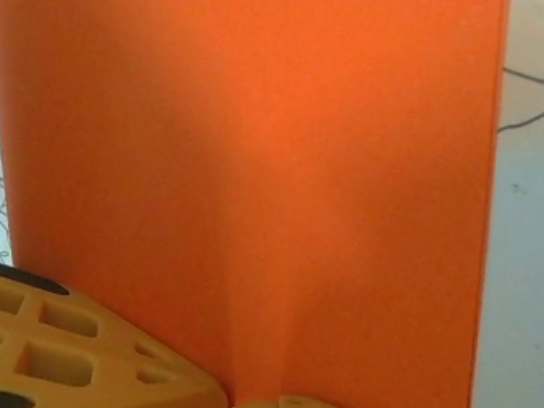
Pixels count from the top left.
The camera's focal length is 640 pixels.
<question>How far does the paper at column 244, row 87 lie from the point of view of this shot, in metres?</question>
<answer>0.086</answer>
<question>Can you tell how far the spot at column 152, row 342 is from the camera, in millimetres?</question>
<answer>110</answer>
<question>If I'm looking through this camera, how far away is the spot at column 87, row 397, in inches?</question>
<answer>3.2</answer>
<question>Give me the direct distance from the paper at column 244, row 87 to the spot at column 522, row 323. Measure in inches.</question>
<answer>1.8</answer>
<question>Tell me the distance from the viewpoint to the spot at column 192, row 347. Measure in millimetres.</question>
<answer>106</answer>
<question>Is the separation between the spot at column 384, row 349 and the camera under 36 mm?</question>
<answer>no</answer>
